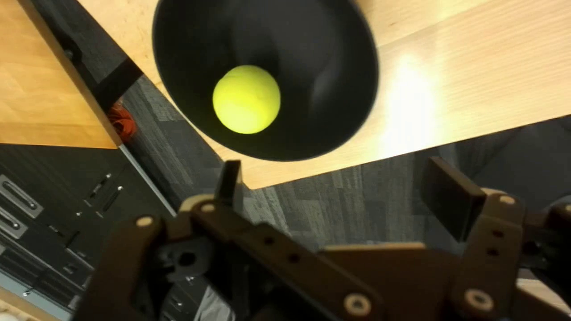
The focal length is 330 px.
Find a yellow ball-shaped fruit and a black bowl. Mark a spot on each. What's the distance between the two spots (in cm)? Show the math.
Yellow ball-shaped fruit: at (246, 100), depth ≈ 26.8 cm
Black bowl: at (321, 120), depth ≈ 29.0 cm
Gap in the image plane ≈ 6.6 cm
Depth gap = 29.0 − 26.8 = 2.2 cm
Straight-line distance = √(gap in the image plane² + depth gap²) = √(6.6² + 2.2²) = 7.0 cm
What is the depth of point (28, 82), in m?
0.594
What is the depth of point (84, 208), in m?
1.362
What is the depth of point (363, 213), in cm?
142.5
